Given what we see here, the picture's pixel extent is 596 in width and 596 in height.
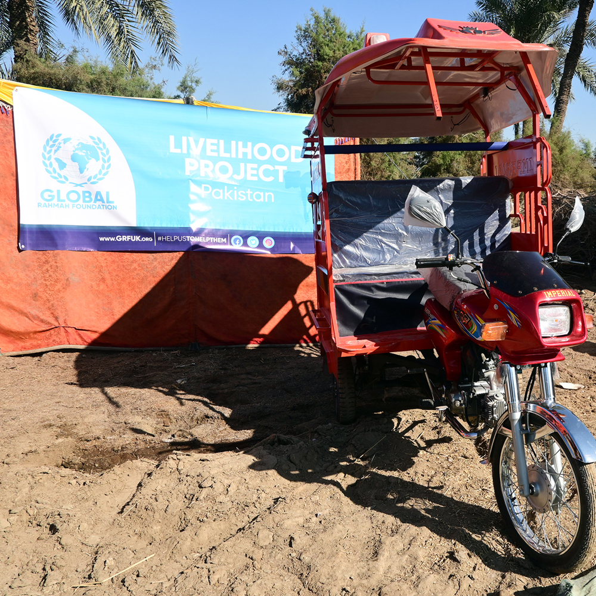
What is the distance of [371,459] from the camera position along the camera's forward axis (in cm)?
368

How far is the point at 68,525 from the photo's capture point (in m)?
3.01

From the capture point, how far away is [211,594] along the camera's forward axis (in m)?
2.43

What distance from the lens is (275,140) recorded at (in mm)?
7191

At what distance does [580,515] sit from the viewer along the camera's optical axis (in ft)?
7.32

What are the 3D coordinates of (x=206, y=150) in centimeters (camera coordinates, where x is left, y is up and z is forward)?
(125, 202, 700)

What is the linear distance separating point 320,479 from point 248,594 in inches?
44.0

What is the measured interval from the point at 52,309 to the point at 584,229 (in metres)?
8.52

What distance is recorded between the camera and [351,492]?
3279mm

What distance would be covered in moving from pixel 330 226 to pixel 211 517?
281cm

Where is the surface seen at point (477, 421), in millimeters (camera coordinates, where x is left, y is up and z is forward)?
(-1121, -774, 3203)

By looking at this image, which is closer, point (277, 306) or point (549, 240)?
point (549, 240)

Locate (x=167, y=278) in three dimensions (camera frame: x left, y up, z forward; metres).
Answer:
(1.81, 0.27, 7.07)

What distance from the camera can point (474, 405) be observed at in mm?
3121

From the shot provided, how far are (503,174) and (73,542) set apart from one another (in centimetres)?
488

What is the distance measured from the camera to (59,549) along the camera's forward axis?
2828 mm

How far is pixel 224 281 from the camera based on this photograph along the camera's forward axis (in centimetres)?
719

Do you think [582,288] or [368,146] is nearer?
[368,146]

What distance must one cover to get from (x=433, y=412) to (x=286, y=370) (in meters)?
2.34

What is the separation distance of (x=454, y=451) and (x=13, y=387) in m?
4.87

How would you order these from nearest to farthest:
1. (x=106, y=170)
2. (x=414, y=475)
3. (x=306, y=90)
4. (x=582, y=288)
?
1. (x=414, y=475)
2. (x=106, y=170)
3. (x=582, y=288)
4. (x=306, y=90)

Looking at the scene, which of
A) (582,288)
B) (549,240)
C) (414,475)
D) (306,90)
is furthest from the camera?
(306,90)
